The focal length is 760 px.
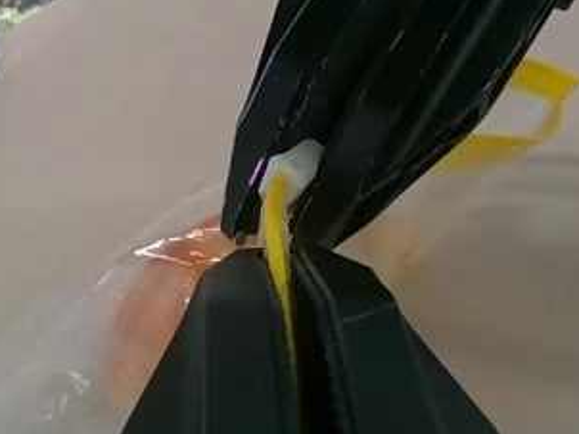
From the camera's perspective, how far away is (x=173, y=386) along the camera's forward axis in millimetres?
69

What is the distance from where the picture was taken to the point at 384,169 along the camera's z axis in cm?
11.1

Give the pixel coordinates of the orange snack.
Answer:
(154, 321)

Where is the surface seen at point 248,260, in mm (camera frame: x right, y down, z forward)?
(-5, 5, 91)

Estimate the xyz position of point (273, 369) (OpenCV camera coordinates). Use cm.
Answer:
(-0.2, 1.4, 6.8)

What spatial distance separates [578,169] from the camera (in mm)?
226

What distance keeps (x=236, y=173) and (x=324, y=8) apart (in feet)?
0.098

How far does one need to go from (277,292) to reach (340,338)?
0.012m

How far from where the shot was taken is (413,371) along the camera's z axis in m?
0.069

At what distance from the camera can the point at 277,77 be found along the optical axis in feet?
0.395

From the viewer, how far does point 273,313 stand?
7.6 centimetres

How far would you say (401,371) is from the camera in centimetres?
6.9

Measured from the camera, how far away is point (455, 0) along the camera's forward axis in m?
0.116
